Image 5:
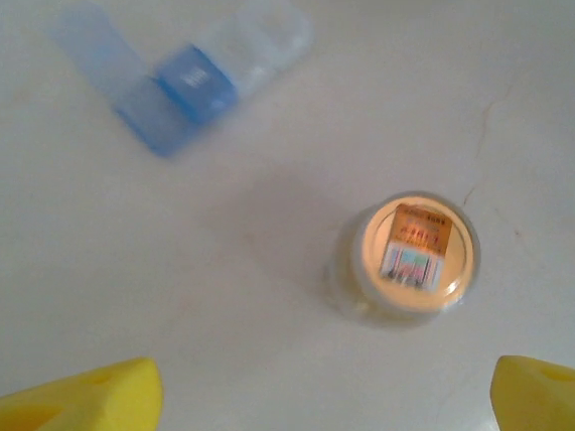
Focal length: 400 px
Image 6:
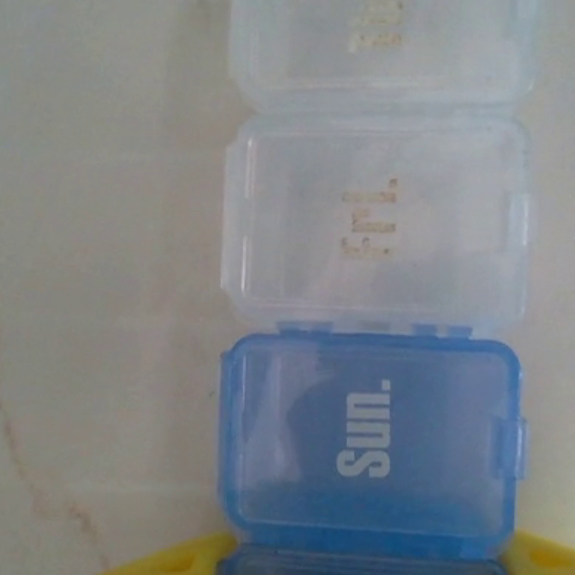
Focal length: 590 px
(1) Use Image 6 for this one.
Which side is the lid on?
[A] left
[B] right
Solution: B
